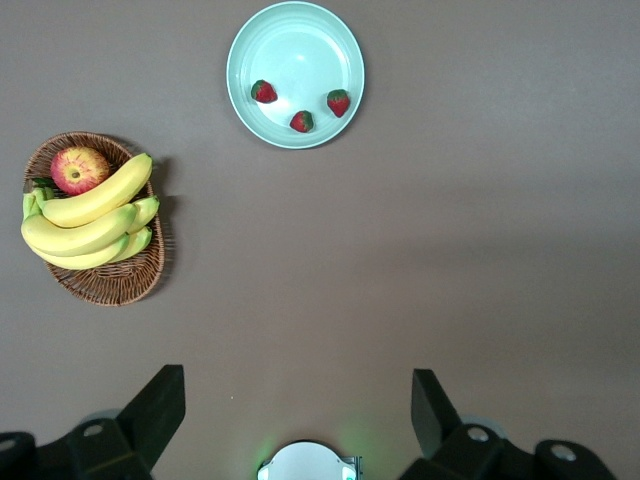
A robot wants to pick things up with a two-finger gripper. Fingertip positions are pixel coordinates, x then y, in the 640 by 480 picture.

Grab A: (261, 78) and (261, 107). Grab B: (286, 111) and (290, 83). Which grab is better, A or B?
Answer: A

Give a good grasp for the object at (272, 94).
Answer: [[255, 108], [275, 79]]

